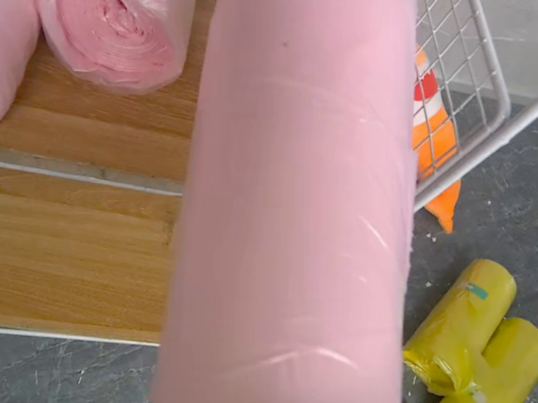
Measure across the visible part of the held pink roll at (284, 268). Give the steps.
True size ≈ 4.0 cm
Edges: (174, 264), (408, 273)
Size in pixels = √((408 - 174)² + (273 - 264)²) = 234 px
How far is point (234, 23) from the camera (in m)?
0.089
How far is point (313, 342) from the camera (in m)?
0.069
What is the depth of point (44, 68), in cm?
18.1
